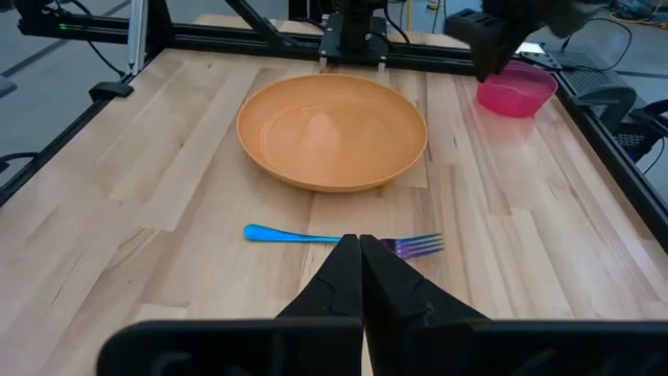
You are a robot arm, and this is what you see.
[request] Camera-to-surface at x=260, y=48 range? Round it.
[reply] 25 inches
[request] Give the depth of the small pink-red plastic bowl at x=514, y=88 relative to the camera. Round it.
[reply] 21 inches
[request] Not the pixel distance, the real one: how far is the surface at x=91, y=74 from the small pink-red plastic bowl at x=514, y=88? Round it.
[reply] 96 inches
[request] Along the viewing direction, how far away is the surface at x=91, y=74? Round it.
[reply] 83 inches
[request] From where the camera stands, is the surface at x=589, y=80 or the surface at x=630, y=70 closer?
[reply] the surface at x=589, y=80
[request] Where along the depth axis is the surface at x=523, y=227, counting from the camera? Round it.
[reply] 15 inches
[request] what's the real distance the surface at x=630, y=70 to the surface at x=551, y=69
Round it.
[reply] 114 inches
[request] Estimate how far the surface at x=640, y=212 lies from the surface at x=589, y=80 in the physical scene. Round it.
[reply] 32 inches
